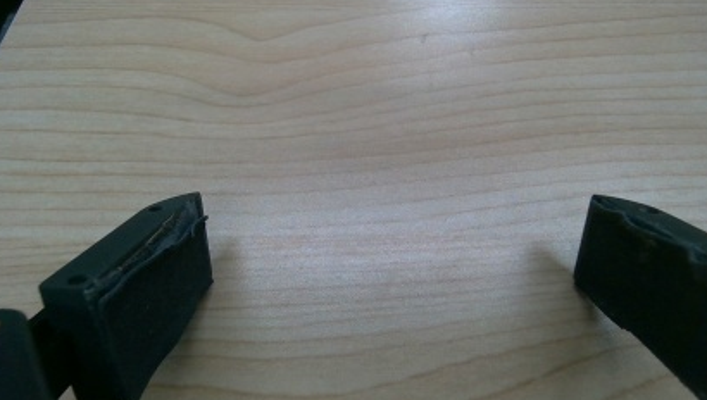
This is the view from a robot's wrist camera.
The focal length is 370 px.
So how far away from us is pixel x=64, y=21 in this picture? 14.1 cm
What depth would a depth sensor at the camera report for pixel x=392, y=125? 12.0 cm
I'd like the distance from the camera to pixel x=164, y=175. 11.3 cm
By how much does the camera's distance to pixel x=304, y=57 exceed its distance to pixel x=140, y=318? 7.1 cm
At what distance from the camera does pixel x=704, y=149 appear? 11.5 cm
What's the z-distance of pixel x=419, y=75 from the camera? 12.8 cm
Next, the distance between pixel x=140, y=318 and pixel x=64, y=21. 14.0 cm
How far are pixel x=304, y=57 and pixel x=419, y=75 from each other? 4.1 cm
